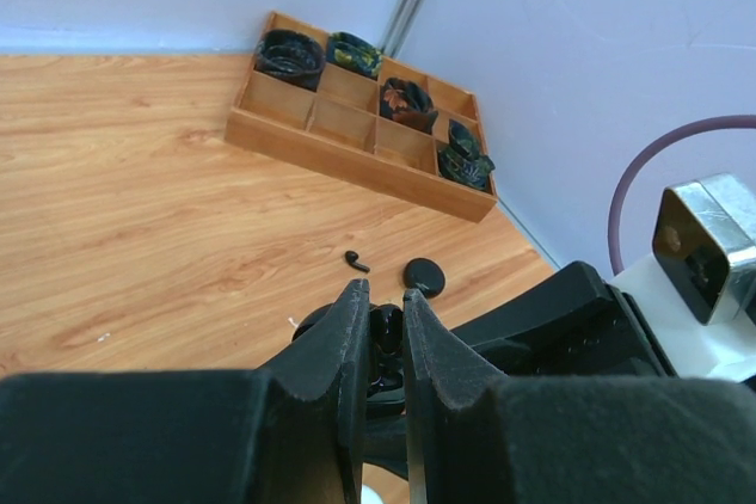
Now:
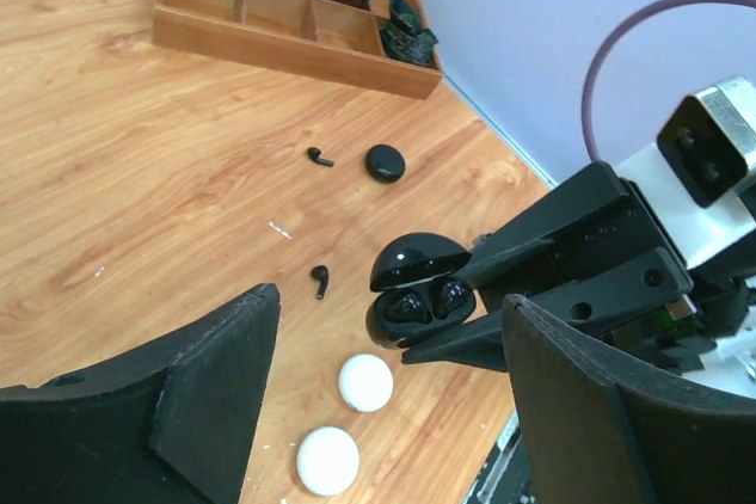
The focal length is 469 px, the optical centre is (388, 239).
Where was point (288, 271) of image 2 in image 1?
hidden
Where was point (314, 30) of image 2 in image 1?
[374, 145]
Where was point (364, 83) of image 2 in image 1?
[416, 198]
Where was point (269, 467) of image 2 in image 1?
out of view
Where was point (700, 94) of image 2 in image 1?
moved
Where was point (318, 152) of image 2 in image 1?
[355, 256]
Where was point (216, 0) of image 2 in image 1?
[291, 112]
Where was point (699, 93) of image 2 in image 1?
moved
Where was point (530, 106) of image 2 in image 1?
[591, 243]
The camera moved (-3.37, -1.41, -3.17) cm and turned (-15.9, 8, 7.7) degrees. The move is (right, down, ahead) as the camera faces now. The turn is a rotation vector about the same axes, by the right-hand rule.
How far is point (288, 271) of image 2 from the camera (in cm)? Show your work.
Same point in image 1: hidden, so can't triangulate
Depth ≈ 44.0 cm
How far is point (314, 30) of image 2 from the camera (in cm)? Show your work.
Same point in image 1: (374, 145)
Lens distortion: small
With the camera's turn undone = (374, 145) rotated by (15.9, -8, -7.7) degrees = (279, 3)
Shift in x = 279 − 314 = -35 px
Pixels from centre = 279 − 388 = -109 px
Depth = (focal length × move right − pixels from centre × move ahead) ÷ shift = (469 × (-3.37) − (-109) × (-3.17)) ÷ (-35) = (-1580.53 − 345.53) ÷ (-35) = -1926.06 ÷ (-35) = 55.0 cm
